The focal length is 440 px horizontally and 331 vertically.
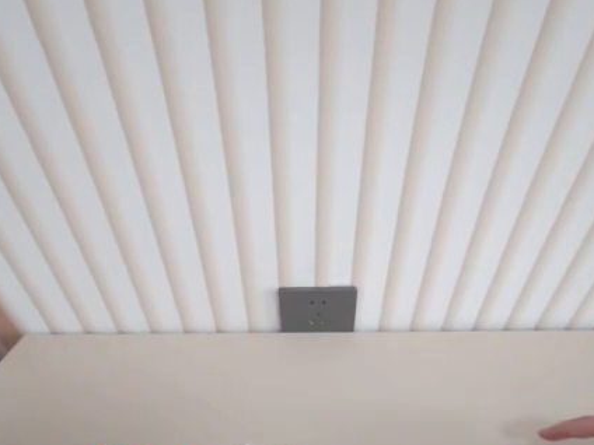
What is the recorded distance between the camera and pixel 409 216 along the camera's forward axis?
1.085 m

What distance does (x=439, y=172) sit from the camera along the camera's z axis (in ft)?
3.390

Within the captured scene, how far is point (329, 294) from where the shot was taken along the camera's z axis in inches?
19.17

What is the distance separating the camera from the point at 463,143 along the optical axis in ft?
3.265

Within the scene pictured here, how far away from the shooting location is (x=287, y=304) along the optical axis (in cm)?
49.6

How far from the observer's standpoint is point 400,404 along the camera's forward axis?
0.400 meters

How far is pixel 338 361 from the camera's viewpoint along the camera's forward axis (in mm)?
469

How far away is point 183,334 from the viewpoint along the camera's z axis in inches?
20.65
